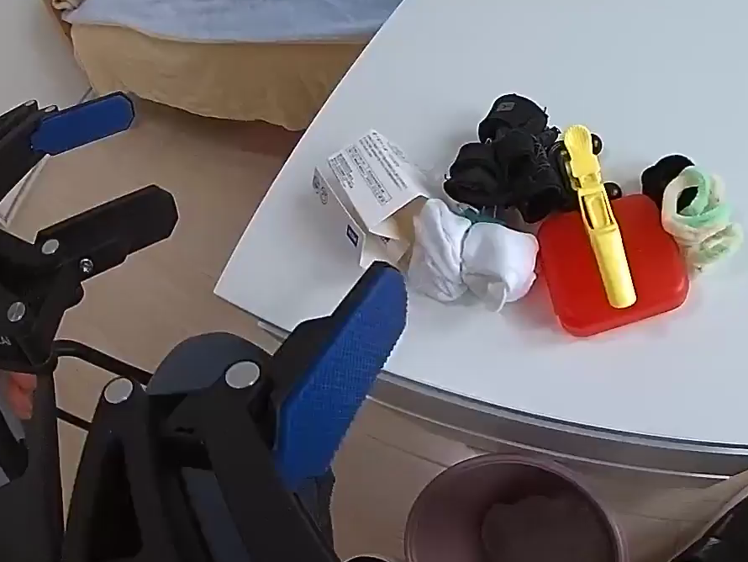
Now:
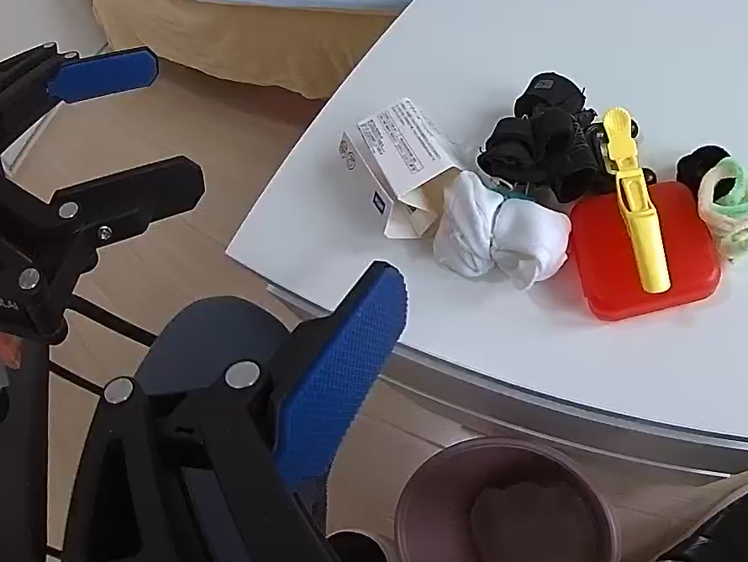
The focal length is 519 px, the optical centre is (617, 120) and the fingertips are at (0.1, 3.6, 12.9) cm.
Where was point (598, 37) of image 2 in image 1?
[561, 50]
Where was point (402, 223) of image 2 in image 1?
[377, 252]
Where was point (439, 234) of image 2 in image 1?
[412, 261]
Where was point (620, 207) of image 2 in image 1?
[584, 224]
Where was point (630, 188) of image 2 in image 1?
[592, 204]
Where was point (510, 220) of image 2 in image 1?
[477, 244]
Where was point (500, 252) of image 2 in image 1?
[470, 276]
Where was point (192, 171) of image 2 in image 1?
[164, 199]
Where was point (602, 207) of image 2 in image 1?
[567, 225]
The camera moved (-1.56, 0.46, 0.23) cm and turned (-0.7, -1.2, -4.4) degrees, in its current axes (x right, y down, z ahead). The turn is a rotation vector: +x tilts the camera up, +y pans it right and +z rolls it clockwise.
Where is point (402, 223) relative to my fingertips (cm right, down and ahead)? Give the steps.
Same point in image 1: (377, 252)
Lens distortion: too large to triangulate
Depth ≈ 24.4 cm
Right of the camera ≈ -10.9 cm
Down from the camera ≈ 5.2 cm
Offset = (right, down, depth) − fingertips = (-10.9, 5.2, 24.4) − (0.1, 3.6, 12.9) = (-11.0, 1.6, 11.5) cm
Would the fingertips close on that exact spot? no
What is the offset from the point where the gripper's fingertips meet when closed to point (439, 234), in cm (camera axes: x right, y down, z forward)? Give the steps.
Same point in image 1: (412, 261)
Lens distortion: too large to triangulate
Depth ≈ 24.5 cm
Right of the camera ≈ -8.9 cm
Down from the camera ≈ 5.7 cm
Offset = (right, down, depth) − fingertips = (-8.9, 5.7, 24.5) − (0.1, 3.6, 12.9) = (-9.0, 2.1, 11.6) cm
Would the fingertips close on that exact spot? no
